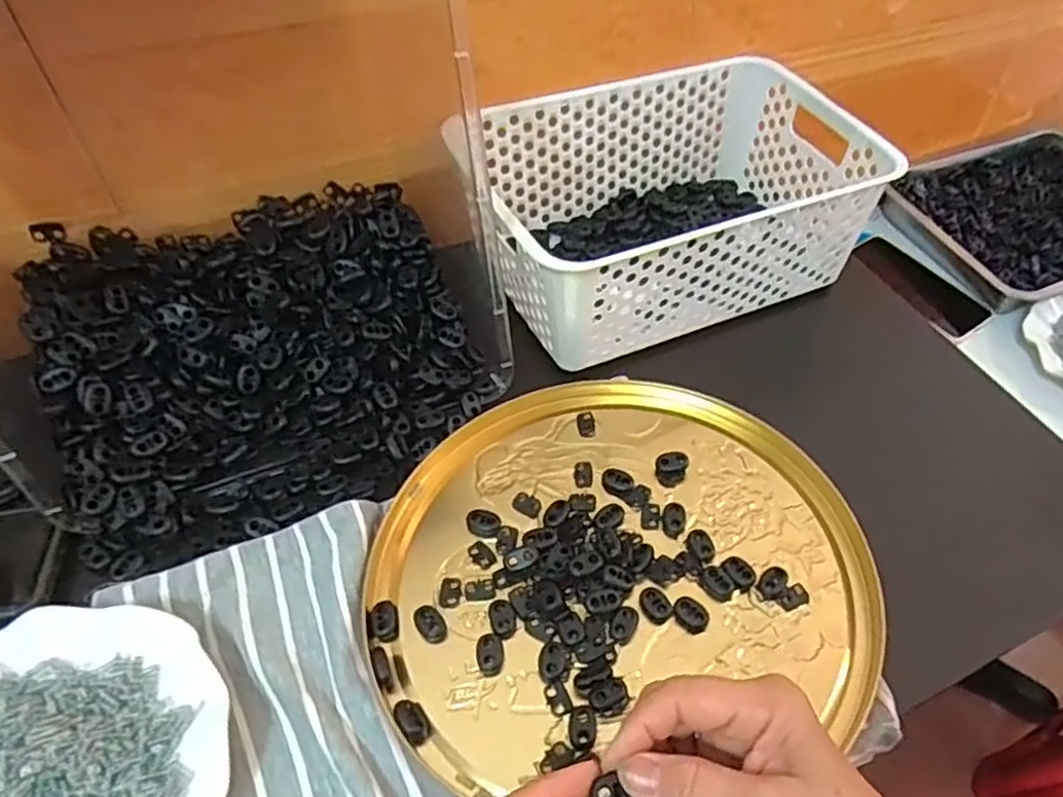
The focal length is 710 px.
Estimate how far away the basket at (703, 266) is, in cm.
57.3
